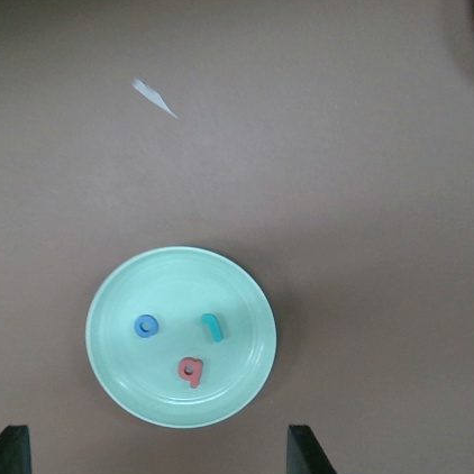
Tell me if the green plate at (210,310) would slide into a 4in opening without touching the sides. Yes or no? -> No.
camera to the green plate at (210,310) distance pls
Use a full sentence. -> In camera coordinates, the green plate at (210,310) has a depth of 0.466m.
